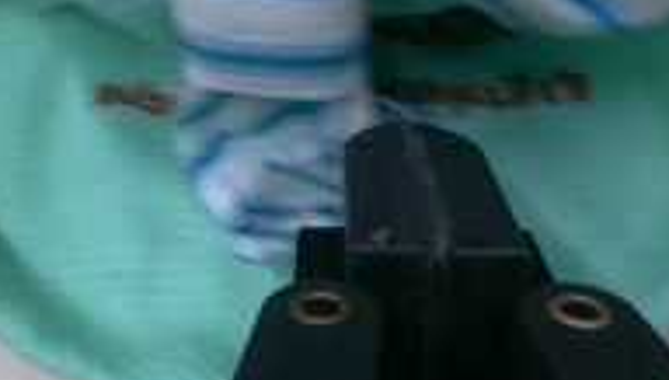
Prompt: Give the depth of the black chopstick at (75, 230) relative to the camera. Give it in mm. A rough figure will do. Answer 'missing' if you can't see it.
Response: missing

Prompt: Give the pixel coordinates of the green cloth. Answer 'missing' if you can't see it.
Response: (29, 217)

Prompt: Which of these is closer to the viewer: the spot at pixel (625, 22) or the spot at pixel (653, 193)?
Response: Pretty sure it's the spot at pixel (625, 22).

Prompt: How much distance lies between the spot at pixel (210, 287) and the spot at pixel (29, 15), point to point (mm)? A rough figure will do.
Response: roughly 75 millimeters

